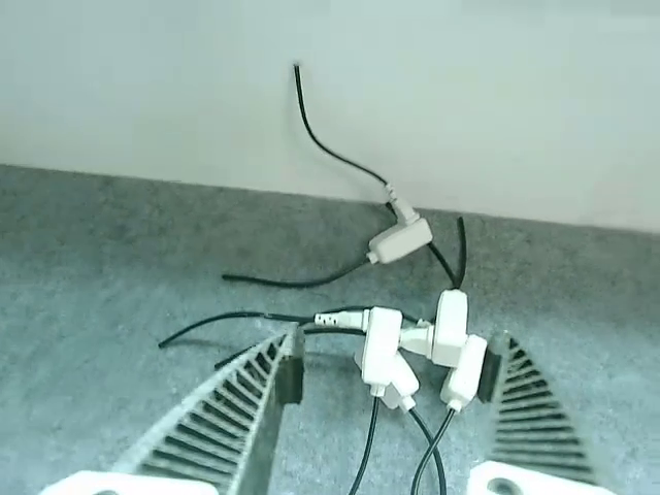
The spot at (x=168, y=246) is how far from the spot at (x=47, y=398)? Give it in inches.
5.6 inches
Which is nearer in depth, the spot at (x=47, y=398) or the spot at (x=436, y=270)?
the spot at (x=47, y=398)
So how far is the spot at (x=91, y=325) from the spot at (x=436, y=270)? Give it in inches.
11.2 inches
is the spot at (x=169, y=128) closer than 30 inches to the camera
True or false?
true
How far back from the lens is the spot at (x=168, y=246)? Give it in inches.
15.9 inches
